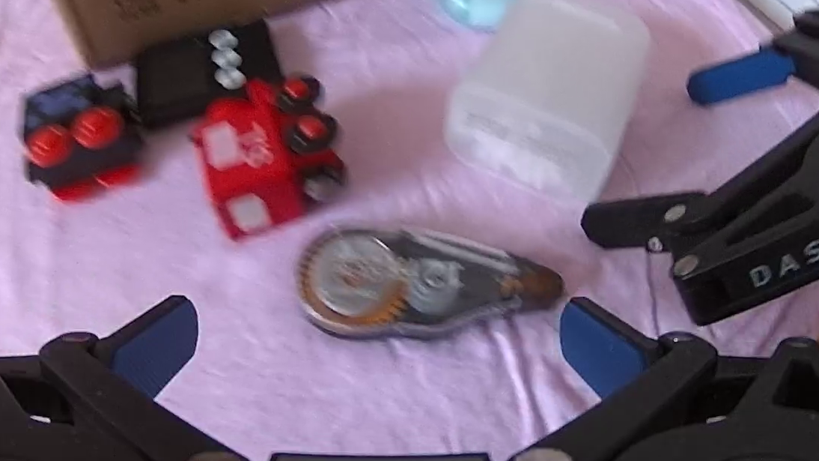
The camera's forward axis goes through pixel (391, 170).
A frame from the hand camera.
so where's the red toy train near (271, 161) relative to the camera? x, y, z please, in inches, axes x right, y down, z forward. [-1.4, -0.1, 7.2]
